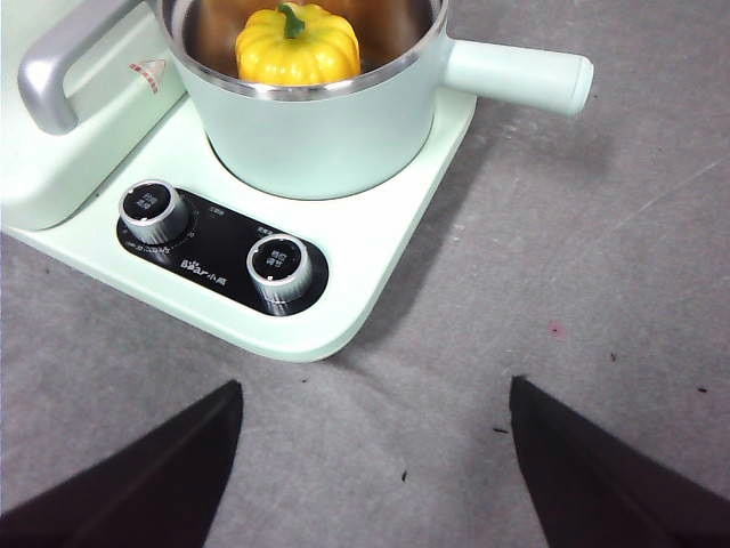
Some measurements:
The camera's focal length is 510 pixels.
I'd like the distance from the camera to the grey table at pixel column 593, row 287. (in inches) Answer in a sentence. The grey table at pixel column 593, row 287 lies at roughly 13.7 inches from the camera.
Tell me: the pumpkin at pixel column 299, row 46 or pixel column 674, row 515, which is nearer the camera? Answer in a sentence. Between the pumpkin at pixel column 299, row 46 and pixel column 674, row 515, the one that comes first in depth is pixel column 674, row 515.
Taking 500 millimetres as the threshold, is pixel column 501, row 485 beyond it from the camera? no
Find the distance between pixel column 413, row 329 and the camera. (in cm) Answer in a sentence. Looking through the camera, pixel column 413, row 329 is about 33.6 centimetres away.
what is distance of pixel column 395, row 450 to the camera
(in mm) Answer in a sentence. In this image, the depth of pixel column 395, row 450 is roughly 299 millimetres.
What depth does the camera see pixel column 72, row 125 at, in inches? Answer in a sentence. The distance from the camera to pixel column 72, row 125 is 11.8 inches.
